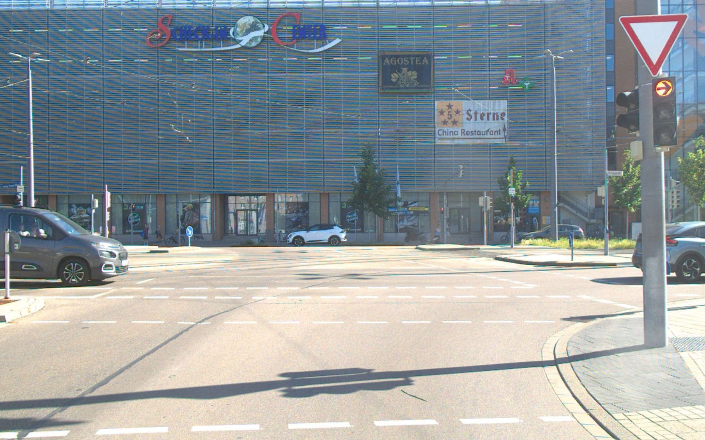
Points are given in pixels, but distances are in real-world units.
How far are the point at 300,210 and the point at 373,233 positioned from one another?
24.7 feet

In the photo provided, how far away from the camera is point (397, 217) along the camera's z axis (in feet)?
207

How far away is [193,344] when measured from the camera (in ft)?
26.6

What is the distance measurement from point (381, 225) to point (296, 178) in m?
9.34

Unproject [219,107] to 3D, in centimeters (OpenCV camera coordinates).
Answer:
(-1293, -1040, 6300)

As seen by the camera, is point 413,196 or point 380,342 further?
point 413,196

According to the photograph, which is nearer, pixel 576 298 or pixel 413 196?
pixel 576 298

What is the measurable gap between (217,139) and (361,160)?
14.2 meters

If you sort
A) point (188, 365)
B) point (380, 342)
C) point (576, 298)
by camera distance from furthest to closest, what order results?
point (576, 298)
point (380, 342)
point (188, 365)

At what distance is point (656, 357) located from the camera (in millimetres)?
7335

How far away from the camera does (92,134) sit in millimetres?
63325

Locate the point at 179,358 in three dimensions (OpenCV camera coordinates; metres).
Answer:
(-1.96, 1.49, 7.34)

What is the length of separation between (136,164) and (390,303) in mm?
55808

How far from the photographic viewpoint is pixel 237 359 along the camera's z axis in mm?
7337

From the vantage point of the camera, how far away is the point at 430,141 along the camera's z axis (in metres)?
62.4

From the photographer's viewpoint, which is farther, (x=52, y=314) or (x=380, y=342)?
(x=52, y=314)

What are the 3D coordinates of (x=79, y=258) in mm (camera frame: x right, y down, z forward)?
(-6234, 838, 14786)

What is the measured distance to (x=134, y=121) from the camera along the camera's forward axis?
63.3m

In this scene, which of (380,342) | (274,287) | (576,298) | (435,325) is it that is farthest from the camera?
(274,287)

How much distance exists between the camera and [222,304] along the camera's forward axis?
1179cm

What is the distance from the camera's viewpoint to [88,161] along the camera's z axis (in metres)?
63.2

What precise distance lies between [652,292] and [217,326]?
32.5 feet

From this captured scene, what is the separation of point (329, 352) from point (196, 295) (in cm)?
615
